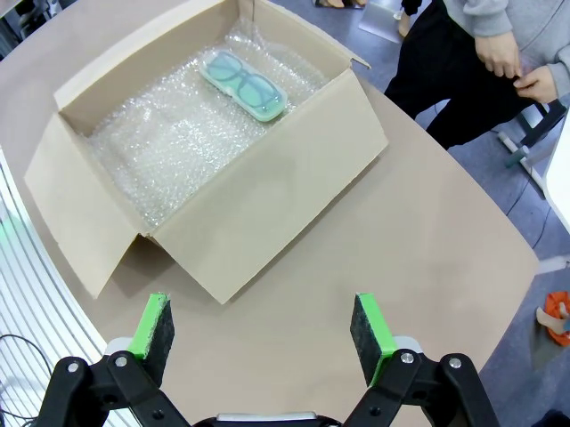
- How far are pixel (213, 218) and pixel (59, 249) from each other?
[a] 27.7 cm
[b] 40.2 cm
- a
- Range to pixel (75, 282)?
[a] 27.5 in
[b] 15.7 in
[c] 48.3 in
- b
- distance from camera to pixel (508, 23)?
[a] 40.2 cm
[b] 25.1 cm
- a
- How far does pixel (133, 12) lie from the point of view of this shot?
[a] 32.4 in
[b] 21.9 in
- b
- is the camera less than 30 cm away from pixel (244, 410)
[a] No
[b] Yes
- a
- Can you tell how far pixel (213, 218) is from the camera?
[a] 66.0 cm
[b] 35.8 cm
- b
